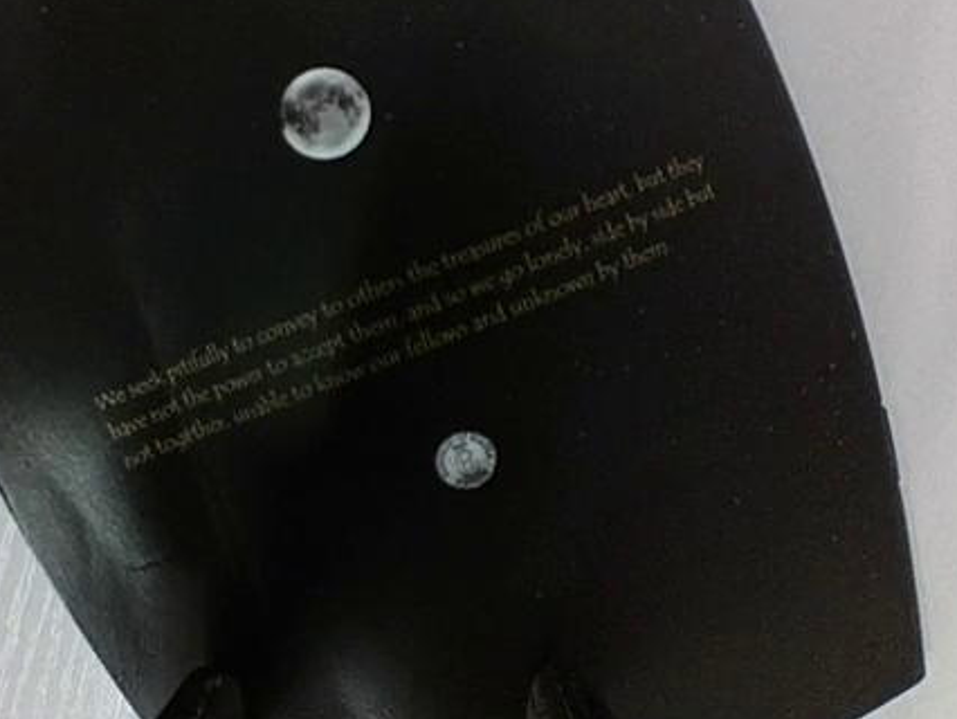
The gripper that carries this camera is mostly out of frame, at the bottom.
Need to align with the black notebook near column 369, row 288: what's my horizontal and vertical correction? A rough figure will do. Left 1 centimeter, up 5 centimeters.
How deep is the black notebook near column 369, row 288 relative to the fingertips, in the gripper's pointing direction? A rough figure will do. 2 centimeters.
